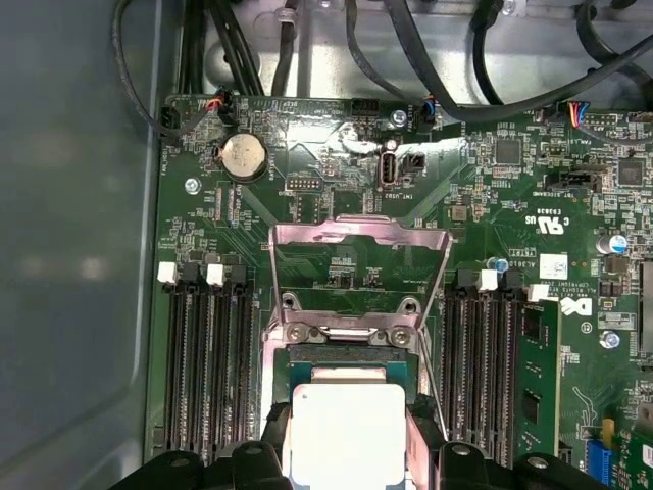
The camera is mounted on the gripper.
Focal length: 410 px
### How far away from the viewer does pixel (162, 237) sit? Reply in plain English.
The photo places pixel (162, 237) at a depth of 18.7 centimetres.

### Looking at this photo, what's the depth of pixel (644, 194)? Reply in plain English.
Pixel (644, 194) is at a depth of 18.8 centimetres.

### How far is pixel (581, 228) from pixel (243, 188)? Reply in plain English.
Pixel (581, 228) and pixel (243, 188) are 15.9 centimetres apart.

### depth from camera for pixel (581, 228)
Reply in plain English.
The estimated depth of pixel (581, 228) from the camera is 18.7 centimetres.

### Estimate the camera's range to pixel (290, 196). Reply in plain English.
From where the picture was taken, pixel (290, 196) is about 18.8 centimetres away.

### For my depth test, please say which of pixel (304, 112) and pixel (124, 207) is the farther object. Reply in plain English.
Comparing pixel (304, 112) with pixel (124, 207), the object at greater depth is pixel (304, 112).

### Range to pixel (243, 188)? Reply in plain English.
From the look of it, pixel (243, 188) is 18.8 centimetres from the camera.

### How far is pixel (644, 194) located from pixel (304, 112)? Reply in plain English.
The actual distance between pixel (644, 194) and pixel (304, 112) is close to 16.4 centimetres.

